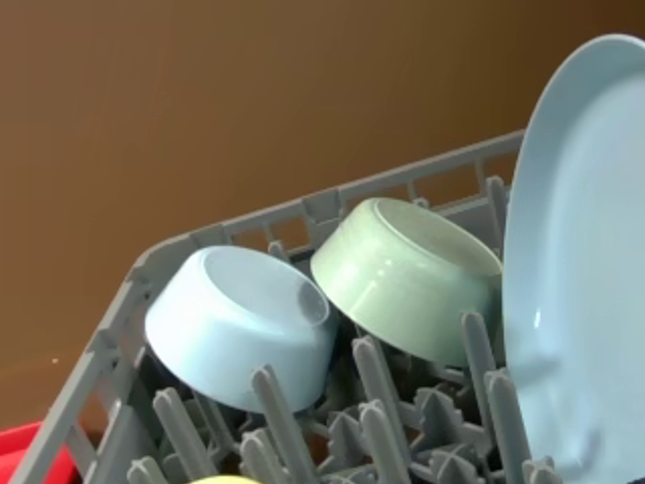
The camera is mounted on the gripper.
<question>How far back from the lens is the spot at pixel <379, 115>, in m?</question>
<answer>0.593</answer>
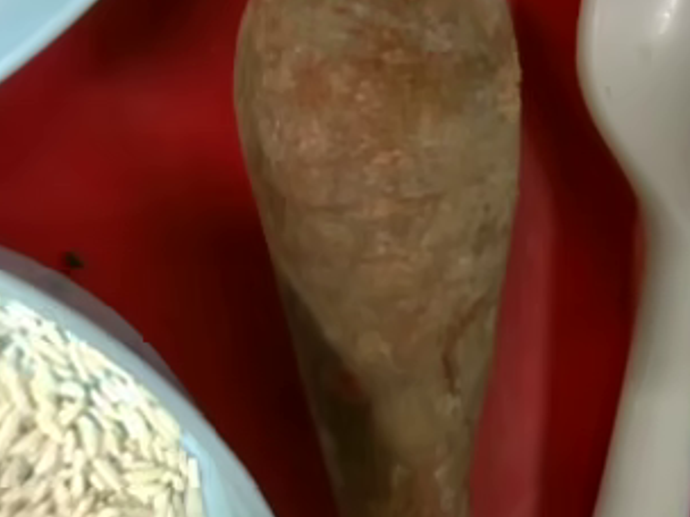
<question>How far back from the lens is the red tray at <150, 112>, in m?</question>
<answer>0.098</answer>
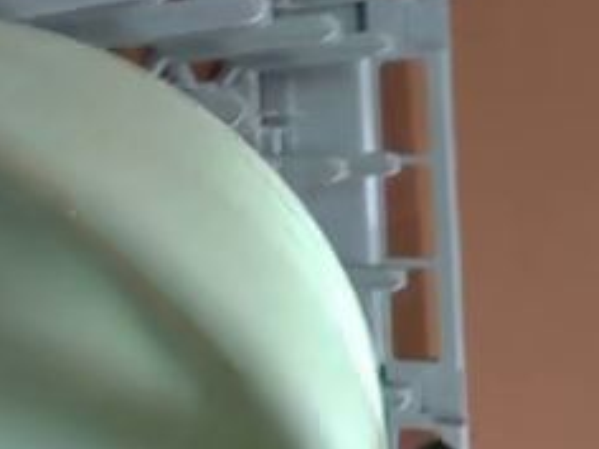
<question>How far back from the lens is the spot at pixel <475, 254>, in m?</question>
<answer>0.639</answer>
